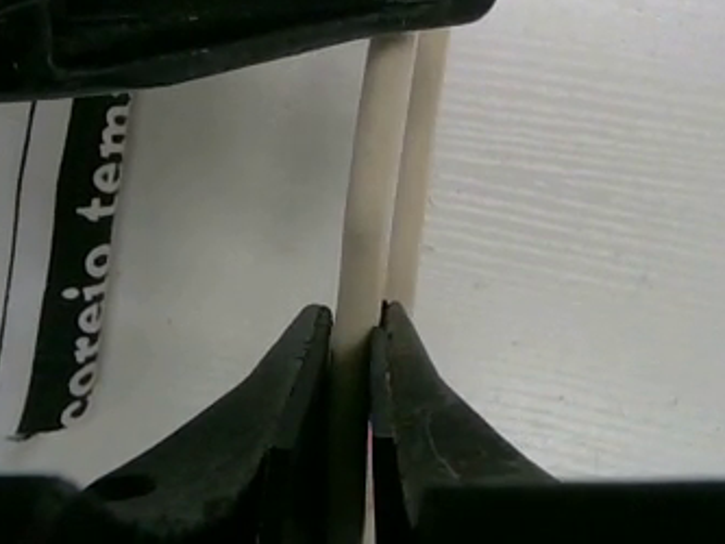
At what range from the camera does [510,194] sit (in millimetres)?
258

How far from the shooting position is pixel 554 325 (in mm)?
266

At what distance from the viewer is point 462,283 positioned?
0.864 ft

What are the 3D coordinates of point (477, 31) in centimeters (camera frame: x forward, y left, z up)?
(24.7, -3.4, 7.1)

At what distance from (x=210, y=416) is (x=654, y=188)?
19.7 centimetres

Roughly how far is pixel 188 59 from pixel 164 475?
0.045 m

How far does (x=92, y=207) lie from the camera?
0.789 ft

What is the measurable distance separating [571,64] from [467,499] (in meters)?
0.234

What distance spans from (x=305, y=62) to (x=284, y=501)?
7.73 inches

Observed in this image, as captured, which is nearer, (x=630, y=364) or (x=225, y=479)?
(x=225, y=479)

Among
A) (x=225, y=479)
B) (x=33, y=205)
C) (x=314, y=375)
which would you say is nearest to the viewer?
(x=225, y=479)

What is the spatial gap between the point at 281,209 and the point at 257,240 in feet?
0.039

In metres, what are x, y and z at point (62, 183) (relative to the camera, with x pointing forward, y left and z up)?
(0.236, 0.082, 0.024)

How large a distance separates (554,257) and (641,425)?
0.202ft

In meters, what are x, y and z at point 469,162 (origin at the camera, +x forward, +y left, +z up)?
(0.256, -0.032, 0.033)

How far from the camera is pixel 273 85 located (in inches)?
9.85

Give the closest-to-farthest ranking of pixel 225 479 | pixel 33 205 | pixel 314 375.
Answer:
pixel 225 479 → pixel 314 375 → pixel 33 205

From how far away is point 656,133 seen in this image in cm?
25.4

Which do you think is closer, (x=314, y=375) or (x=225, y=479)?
(x=225, y=479)

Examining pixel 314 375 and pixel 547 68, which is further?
pixel 547 68

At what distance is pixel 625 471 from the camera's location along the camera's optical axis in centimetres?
27.7

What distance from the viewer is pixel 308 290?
0.863 ft

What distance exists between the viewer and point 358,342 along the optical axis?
0.125 metres
